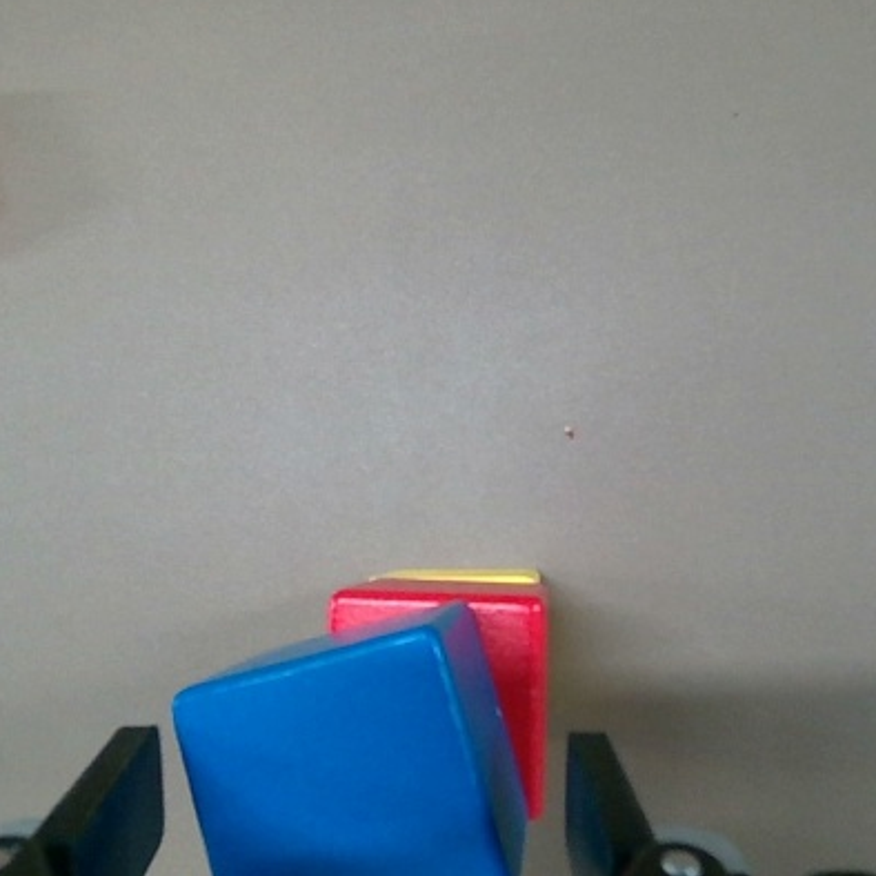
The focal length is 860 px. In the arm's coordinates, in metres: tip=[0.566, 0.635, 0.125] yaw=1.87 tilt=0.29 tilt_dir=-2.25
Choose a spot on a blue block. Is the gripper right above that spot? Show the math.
Blue block: at (350, 763)
Where the gripper would land: (371, 767)
Offset right in the picture ≈ 0.003 m
Offset up in the picture ≈ 0.006 m
Picture right, in the arm's axes = (cos(yaw), sin(yaw)) = (cos(1.87), sin(1.87)) = (-0.295, 0.956)
Picture up, in the arm's axes = (-sin(yaw), cos(yaw)) = (-0.956, -0.295)
Move = offset right × picture right + offset up × picture up = 0.003 × (-0.295, 0.956) + 0.006 × (-0.956, -0.295) = (-0.007, 0.001) m
Goal = tip + move = (0.566, 0.635) + (-0.007, 0.001) = (0.559, 0.636) m
Distance to move = √((-0.007)² + 0.001²) = 0.007 m
Lined up (within 0.02 m)? 0.007 < 0.02, so yes
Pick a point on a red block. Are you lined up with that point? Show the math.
Red block: at (508, 612)
Where the gripper would land: (371, 767)
Offset right in the picture ≈ 0.025 m
Offset up in the picture ≈ 0.028 m
Picture right, in the arm's axes = (cos(yaw), sin(yaw)) = (cos(1.87), sin(1.87)) = (-0.295, 0.956)
Picture up, in the arm's axes = (-sin(yaw), cos(yaw)) = (-0.956, -0.295)
Move = offset right × picture right + offset up × picture up = 0.025 × (-0.295, 0.956) + 0.028 × (-0.956, -0.295) = (-0.034, 0.016) m
Goal = tip + move = (0.566, 0.635) + (-0.034, 0.016) = (0.532, 0.651) m
Distance to move = √((-0.034)² + 0.016²) = 0.038 m
Lined up (within 0.02 m)? 0.038 ≥ 0.02, so no
